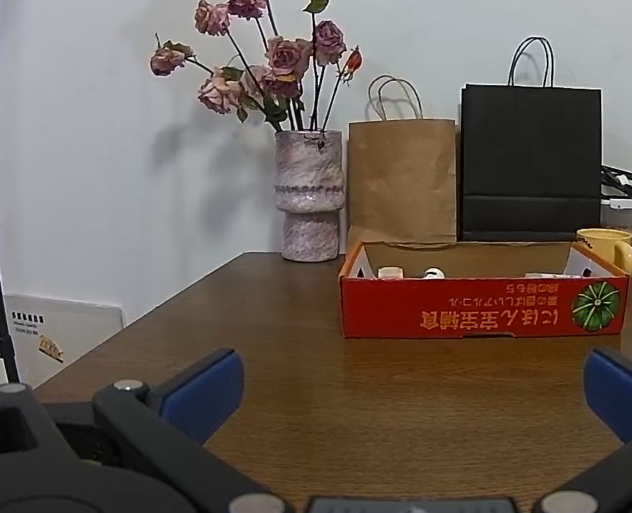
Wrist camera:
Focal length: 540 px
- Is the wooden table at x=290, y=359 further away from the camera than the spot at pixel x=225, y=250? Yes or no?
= no
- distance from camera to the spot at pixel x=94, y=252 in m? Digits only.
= 1.241
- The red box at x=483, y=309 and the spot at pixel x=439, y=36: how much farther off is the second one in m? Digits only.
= 0.404
